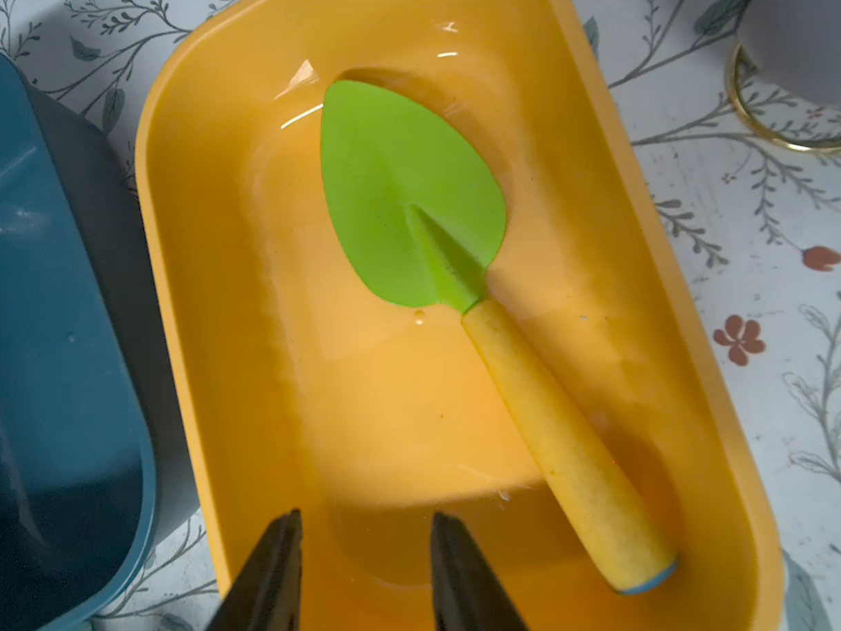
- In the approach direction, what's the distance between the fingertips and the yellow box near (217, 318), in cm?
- 10.3 cm.
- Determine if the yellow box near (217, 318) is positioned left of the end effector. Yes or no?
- Yes.
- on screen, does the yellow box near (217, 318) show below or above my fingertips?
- Above.
